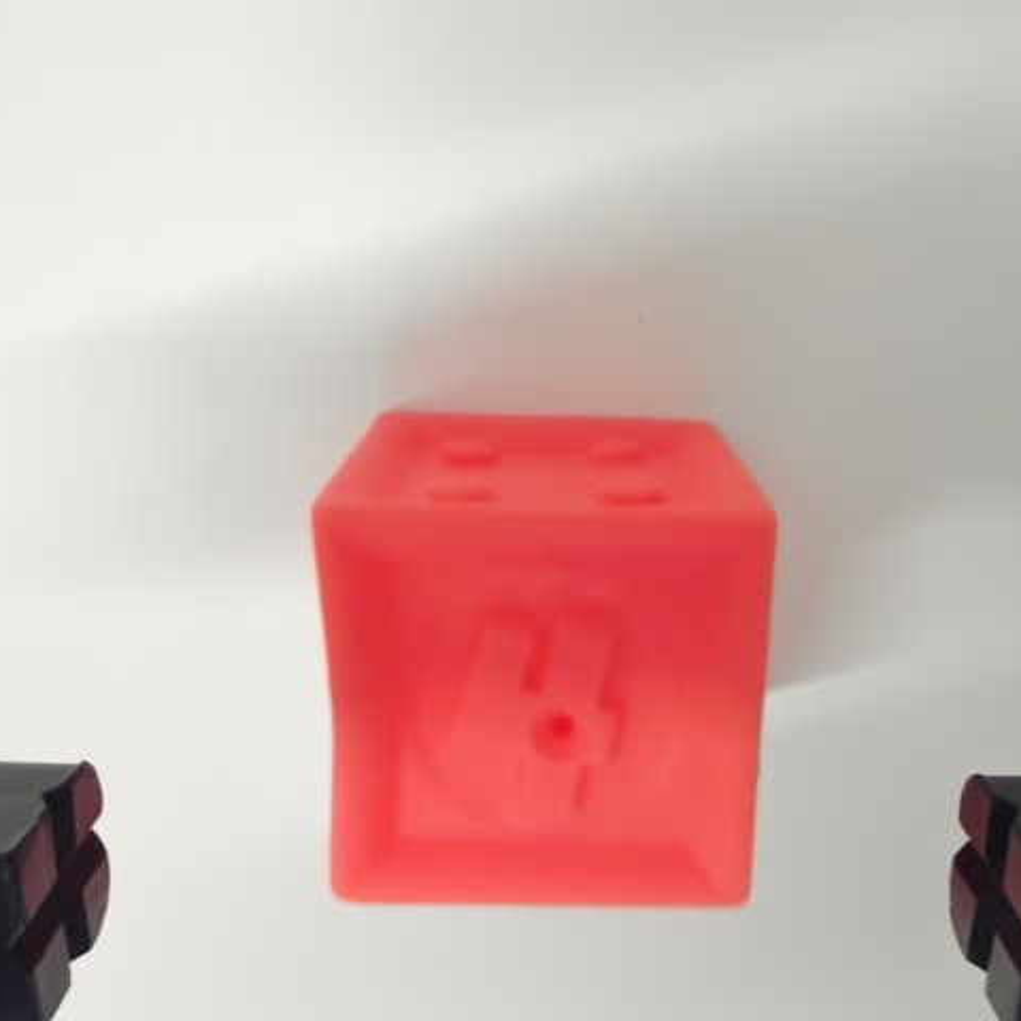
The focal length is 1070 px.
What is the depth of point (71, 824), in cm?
10.2
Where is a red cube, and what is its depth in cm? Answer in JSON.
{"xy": [547, 586], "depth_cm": 13.0}
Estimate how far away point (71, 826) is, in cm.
10.2
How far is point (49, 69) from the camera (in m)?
0.157
